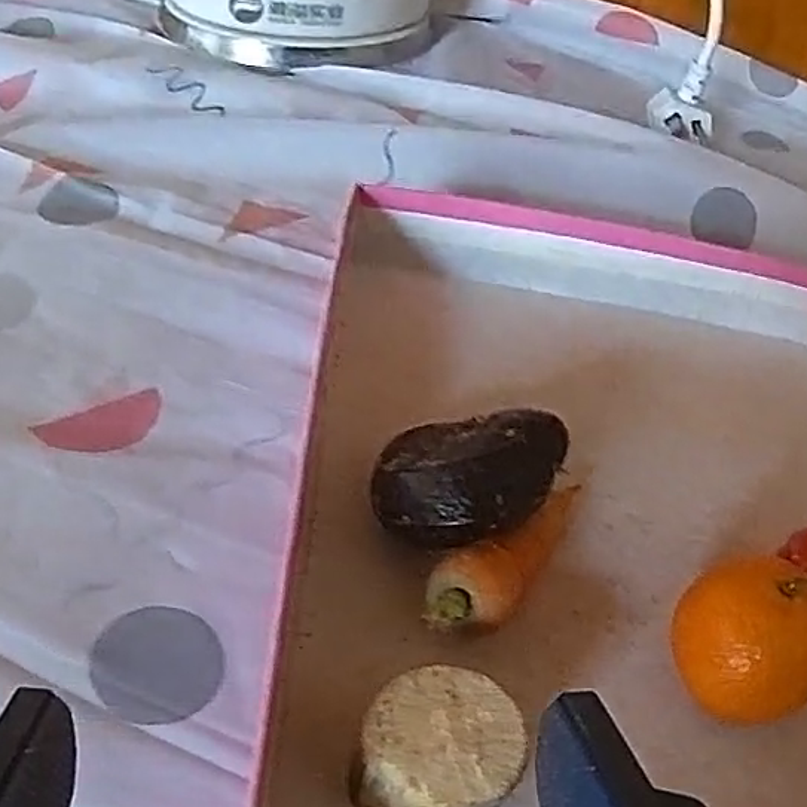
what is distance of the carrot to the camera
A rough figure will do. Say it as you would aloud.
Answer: Twenty centimetres
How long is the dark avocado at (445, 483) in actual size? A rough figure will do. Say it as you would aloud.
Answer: Five centimetres
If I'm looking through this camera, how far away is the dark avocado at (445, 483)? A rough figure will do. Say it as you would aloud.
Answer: Twenty centimetres
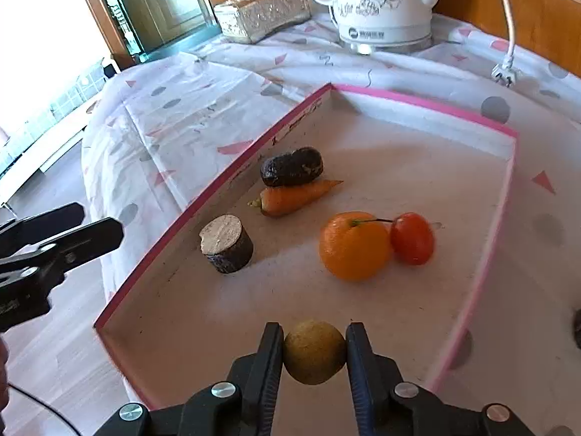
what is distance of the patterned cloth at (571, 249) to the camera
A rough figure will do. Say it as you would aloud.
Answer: Seventeen centimetres
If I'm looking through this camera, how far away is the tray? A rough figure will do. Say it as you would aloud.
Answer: Nineteen centimetres
